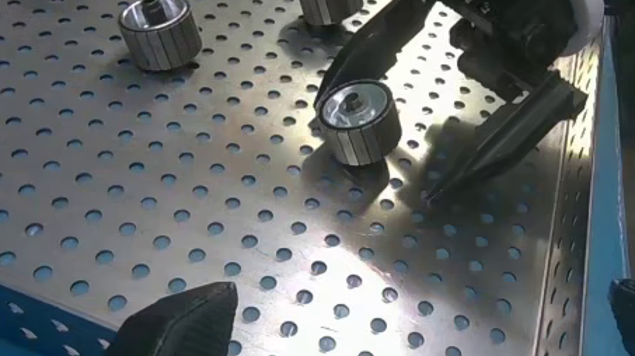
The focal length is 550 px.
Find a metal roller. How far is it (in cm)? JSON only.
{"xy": [157, 24], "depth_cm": 27.4}
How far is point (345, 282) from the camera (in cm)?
21.6
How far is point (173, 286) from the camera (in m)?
0.204
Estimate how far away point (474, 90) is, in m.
0.311
